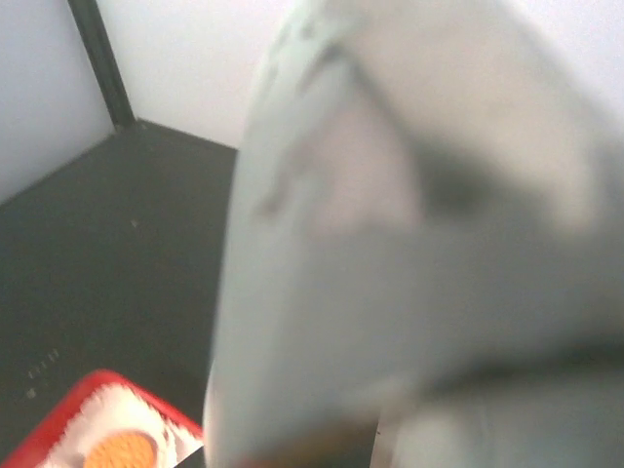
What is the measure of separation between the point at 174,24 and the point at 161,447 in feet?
1.727

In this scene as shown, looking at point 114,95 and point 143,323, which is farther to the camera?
point 114,95

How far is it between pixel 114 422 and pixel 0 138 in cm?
48.9

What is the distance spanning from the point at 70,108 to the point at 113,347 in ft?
1.525

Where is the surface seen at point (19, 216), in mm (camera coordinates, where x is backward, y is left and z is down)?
(-534, 384, -22)

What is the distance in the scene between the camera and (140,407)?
334 mm

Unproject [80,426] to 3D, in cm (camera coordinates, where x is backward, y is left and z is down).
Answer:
(-31.8, 18.0, 15.0)

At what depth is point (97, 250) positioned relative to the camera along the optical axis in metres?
0.489

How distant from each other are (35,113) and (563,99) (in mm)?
693

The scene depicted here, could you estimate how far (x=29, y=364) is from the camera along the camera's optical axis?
38.2 centimetres

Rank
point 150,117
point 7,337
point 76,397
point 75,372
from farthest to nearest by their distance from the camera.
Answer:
point 150,117
point 7,337
point 75,372
point 76,397

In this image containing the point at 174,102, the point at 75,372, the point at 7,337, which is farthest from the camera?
the point at 174,102

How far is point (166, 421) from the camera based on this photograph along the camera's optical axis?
0.325 m

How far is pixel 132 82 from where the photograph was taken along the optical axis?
693mm

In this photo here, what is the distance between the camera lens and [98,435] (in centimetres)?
32.0

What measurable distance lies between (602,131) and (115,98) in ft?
2.295

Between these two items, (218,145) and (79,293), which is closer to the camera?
(79,293)

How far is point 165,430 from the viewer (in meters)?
0.323

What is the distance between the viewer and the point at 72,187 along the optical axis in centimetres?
57.7

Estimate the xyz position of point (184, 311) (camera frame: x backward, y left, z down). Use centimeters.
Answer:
(-42.4, 13.0, 7.9)

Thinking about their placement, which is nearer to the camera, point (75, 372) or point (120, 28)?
point (75, 372)

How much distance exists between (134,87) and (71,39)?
110 millimetres

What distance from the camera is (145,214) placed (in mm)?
533
